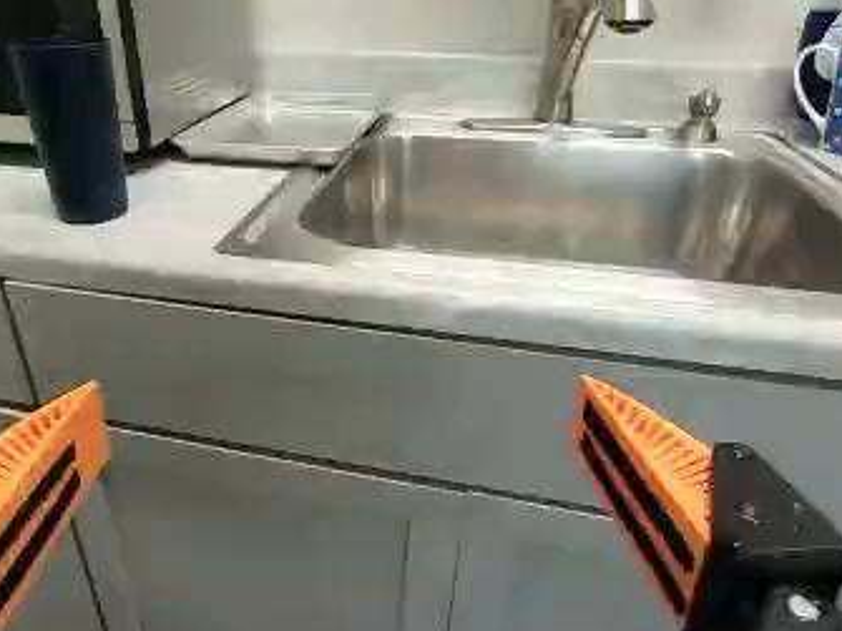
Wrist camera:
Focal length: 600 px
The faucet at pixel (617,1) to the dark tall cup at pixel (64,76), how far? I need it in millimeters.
It's about 559 mm.

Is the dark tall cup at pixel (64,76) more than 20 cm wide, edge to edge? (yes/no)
no

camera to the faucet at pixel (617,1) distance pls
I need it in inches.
About 25.0 in.

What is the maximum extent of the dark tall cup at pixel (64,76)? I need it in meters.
Around 0.166 m long.

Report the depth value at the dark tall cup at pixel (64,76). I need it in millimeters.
That's 520 mm.

